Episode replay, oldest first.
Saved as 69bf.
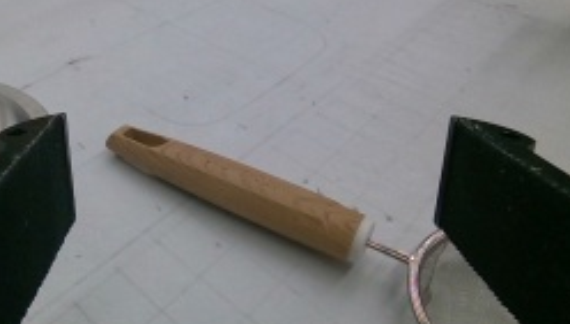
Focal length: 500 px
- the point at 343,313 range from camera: 189 millimetres
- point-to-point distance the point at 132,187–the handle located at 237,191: 51 millimetres
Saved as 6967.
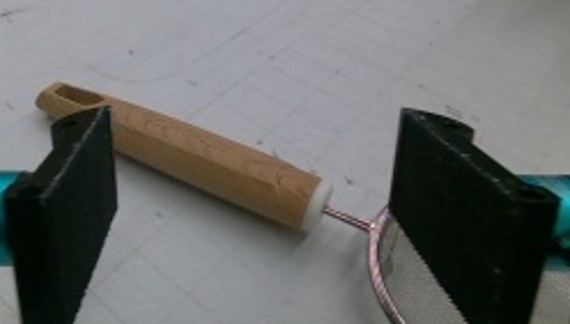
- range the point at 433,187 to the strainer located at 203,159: 95 millimetres
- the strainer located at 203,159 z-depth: 173 millimetres
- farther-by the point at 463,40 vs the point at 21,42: 64 millimetres
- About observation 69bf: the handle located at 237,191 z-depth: 202 millimetres
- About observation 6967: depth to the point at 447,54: 281 millimetres
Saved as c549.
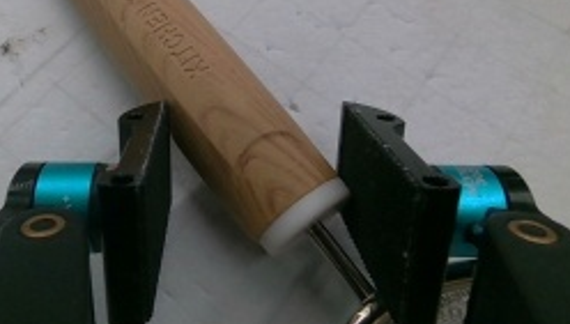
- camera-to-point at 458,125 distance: 129 millimetres
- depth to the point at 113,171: 69 millimetres
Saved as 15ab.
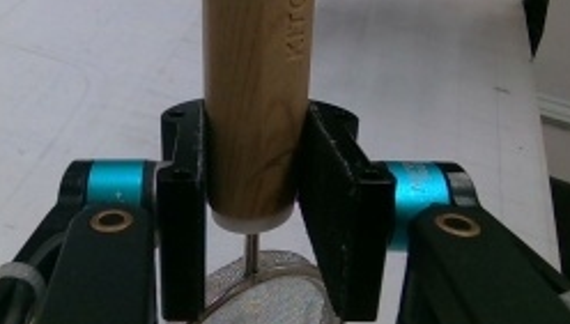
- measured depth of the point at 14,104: 284 millimetres
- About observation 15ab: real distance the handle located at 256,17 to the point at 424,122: 264 millimetres
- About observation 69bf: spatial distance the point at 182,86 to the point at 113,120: 49 millimetres
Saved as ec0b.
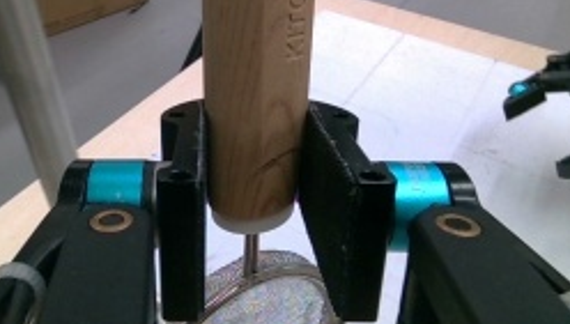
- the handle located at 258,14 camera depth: 86 millimetres
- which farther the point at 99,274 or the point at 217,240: The point at 217,240
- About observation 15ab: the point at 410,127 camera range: 328 millimetres
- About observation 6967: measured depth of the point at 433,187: 95 millimetres
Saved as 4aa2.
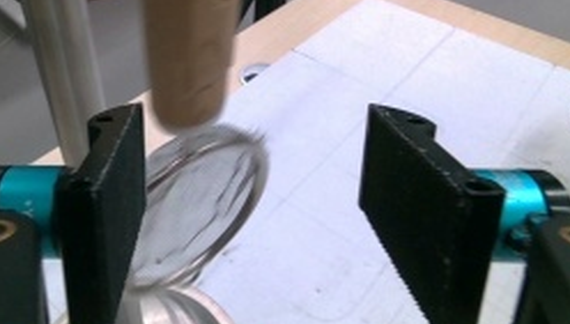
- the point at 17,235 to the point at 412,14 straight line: 720 millimetres
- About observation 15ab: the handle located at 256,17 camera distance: 86 millimetres
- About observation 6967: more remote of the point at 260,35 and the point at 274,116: The point at 260,35
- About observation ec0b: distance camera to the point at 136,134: 558 millimetres
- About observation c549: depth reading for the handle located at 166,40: 93 millimetres
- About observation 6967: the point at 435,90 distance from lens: 255 millimetres
